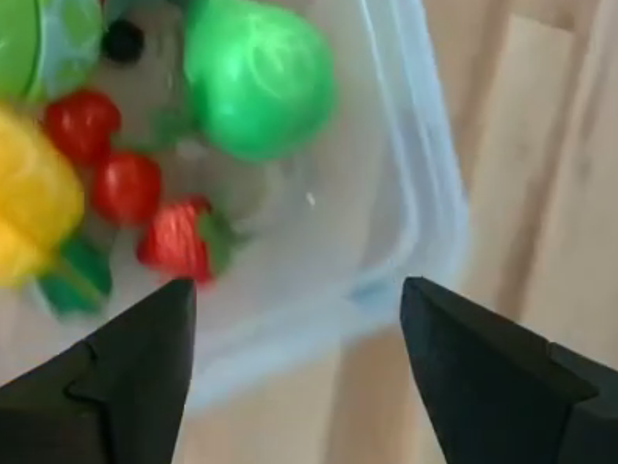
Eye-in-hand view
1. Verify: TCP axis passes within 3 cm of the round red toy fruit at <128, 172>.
no
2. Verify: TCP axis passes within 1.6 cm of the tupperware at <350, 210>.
no
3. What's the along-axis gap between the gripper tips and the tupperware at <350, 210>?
~10.2 cm
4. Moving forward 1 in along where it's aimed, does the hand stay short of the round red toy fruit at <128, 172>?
yes
